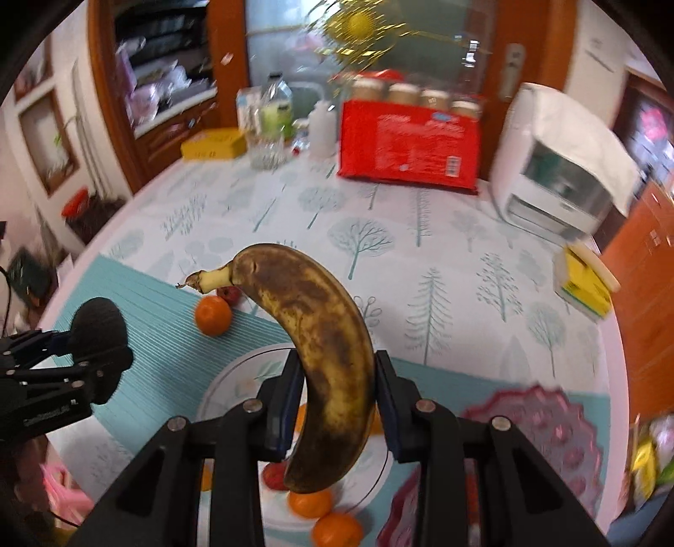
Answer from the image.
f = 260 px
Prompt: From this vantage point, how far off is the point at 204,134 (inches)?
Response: ~21.3 inches.

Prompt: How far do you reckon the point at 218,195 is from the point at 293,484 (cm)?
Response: ~48.4 centimetres.

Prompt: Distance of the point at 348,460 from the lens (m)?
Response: ~0.094 metres.

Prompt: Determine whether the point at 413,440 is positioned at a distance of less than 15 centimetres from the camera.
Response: Yes.

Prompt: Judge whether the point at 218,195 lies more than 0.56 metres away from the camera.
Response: No.

